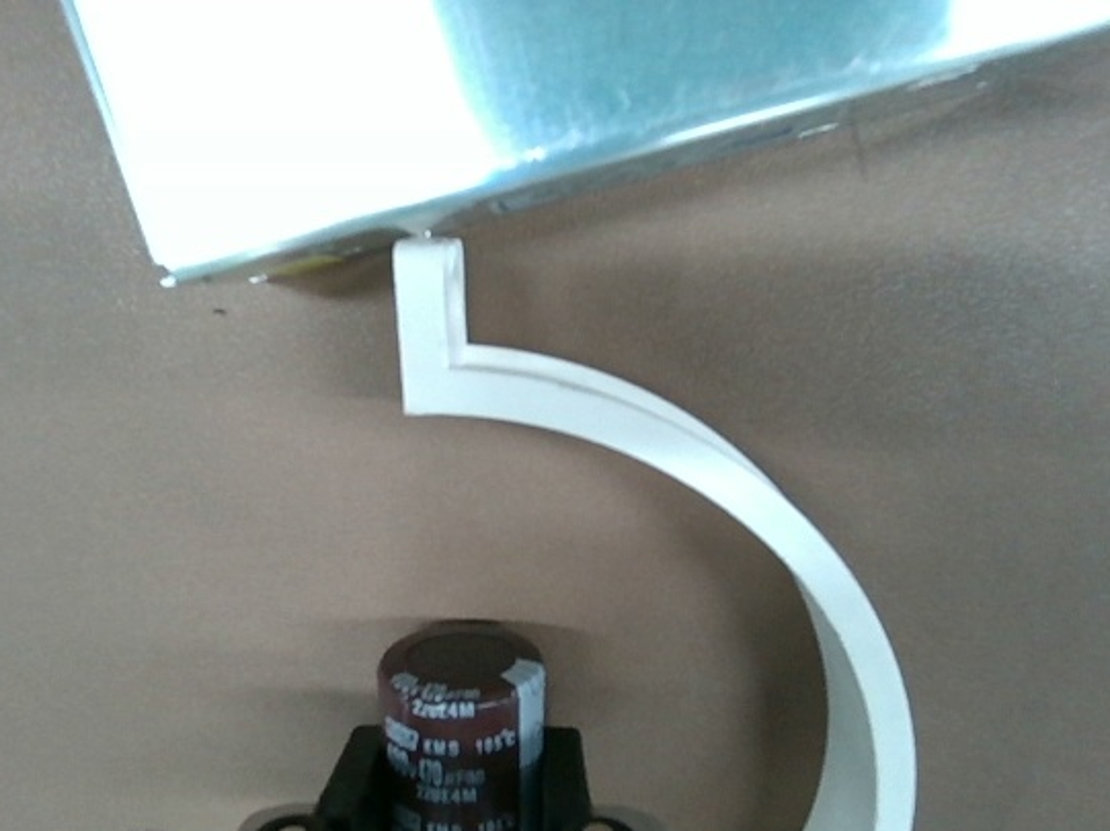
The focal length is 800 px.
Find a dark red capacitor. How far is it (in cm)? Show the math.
Position in the image: (458, 774)
Edge pixels: (392, 774), (540, 774)
Span in pixels = 540 − 392 = 148 px
Physical span ≈ 2.6 cm
Distance from the camera = focal length × physical span ÷ span in pixels = 800 × 2.6 ÷ 148 = 14.1 cm
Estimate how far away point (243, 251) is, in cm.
10.4
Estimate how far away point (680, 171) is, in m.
0.13
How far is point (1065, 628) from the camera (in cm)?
15.3
